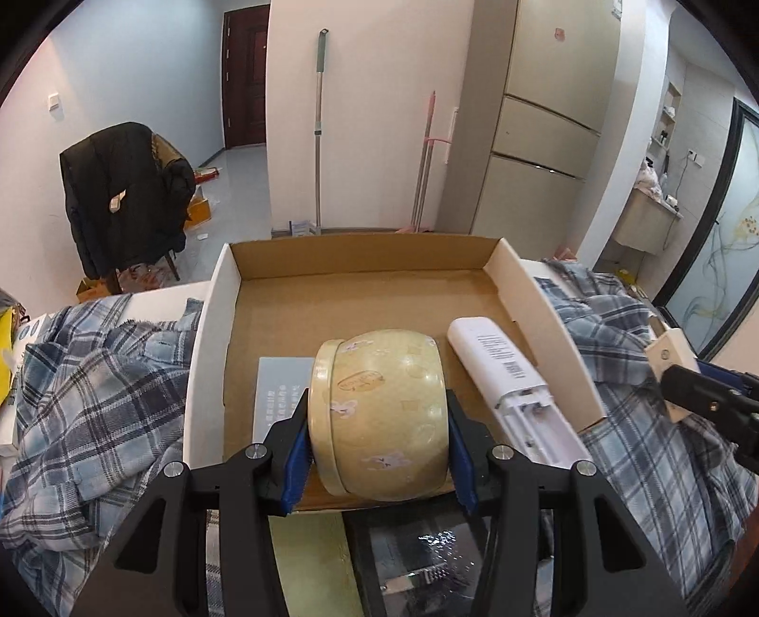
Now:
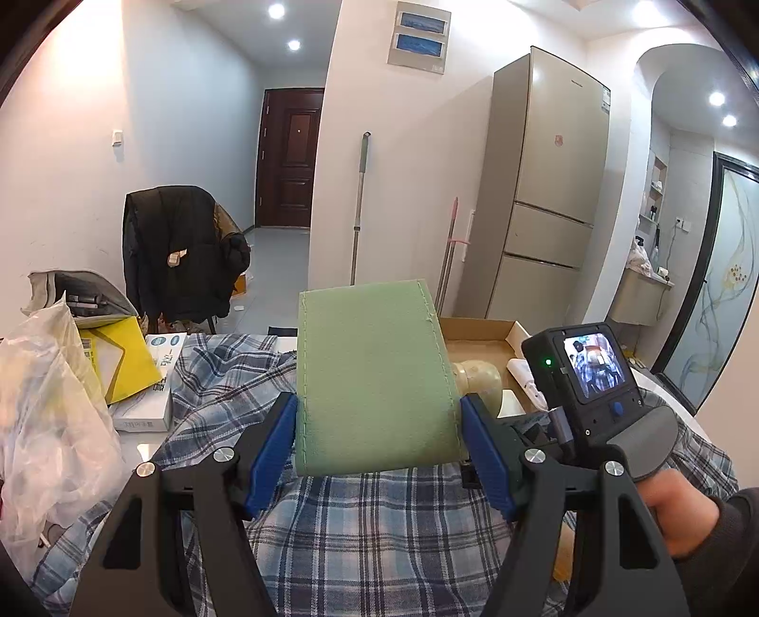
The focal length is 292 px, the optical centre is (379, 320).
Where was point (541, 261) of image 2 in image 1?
[538, 165]
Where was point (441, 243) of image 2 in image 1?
[417, 141]
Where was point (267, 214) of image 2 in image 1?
[237, 135]
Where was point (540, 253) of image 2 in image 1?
[536, 156]
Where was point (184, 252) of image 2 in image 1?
[123, 194]
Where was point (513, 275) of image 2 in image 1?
[505, 177]
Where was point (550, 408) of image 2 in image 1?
moved
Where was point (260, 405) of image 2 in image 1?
[66, 425]
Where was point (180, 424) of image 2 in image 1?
[15, 454]
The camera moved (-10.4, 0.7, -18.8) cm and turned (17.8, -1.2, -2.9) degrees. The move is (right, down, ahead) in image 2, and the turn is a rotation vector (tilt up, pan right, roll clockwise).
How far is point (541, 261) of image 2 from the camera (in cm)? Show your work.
Match in image 1: (538, 165)
Lens distortion: too large to triangulate
Depth by eye ~ 125.0 cm
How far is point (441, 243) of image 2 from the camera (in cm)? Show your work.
Match in image 1: (417, 141)
Lens distortion: too large to triangulate
Depth by eye ~ 166.1 cm
